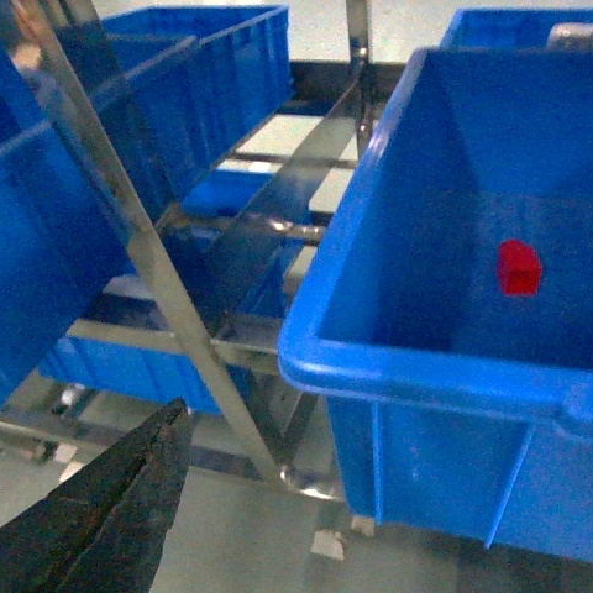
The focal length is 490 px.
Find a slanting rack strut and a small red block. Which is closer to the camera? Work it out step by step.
Slanting rack strut: pixel (134, 234), depth ≈ 36.2 cm
Small red block: pixel (519, 267), depth ≈ 46.5 cm
Depths: 36.2 < 46.5
Answer: slanting rack strut
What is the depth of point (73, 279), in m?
0.462
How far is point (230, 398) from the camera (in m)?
0.550
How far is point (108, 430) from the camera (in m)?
0.878
